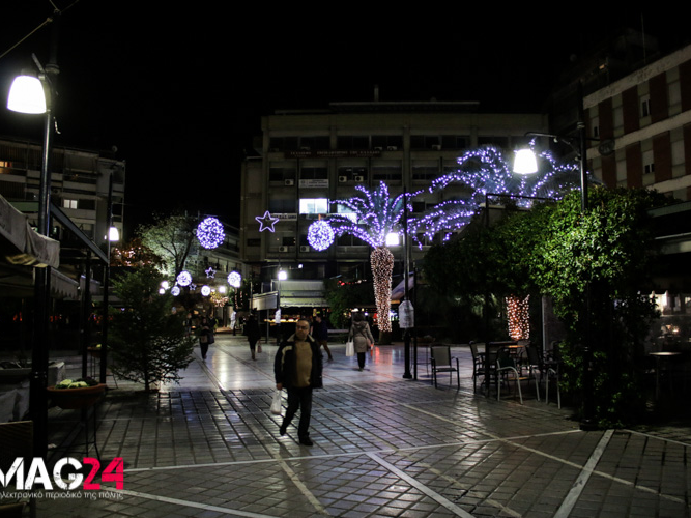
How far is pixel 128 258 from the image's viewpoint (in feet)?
140

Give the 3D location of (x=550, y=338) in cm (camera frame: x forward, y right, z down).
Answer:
(1535, 577, 223)

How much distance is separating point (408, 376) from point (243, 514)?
31.9ft

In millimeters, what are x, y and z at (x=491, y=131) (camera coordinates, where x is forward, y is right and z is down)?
(49777, 13284, -11627)

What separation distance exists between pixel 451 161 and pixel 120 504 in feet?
154

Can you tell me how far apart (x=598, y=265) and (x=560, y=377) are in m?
3.00

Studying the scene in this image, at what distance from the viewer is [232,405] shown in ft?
34.1

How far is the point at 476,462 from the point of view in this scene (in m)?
6.23

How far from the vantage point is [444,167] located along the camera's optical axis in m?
49.2

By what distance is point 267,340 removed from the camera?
32576 millimetres

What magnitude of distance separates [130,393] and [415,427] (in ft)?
22.5

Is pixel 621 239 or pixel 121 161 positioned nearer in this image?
pixel 621 239

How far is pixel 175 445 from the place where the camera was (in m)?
7.20

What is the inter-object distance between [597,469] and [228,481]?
3909 millimetres

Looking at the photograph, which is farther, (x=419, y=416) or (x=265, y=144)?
(x=265, y=144)

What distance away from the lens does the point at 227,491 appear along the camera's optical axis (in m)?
5.33

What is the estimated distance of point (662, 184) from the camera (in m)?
29.2

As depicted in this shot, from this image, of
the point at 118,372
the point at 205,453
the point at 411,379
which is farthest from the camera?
the point at 411,379

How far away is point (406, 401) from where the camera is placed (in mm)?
10706

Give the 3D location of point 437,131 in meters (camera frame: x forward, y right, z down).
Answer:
(50.01, 8.41, -11.65)

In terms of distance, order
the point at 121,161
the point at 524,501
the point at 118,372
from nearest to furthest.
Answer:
the point at 524,501 < the point at 118,372 < the point at 121,161

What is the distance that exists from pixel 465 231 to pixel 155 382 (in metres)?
8.20

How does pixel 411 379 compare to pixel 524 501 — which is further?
pixel 411 379
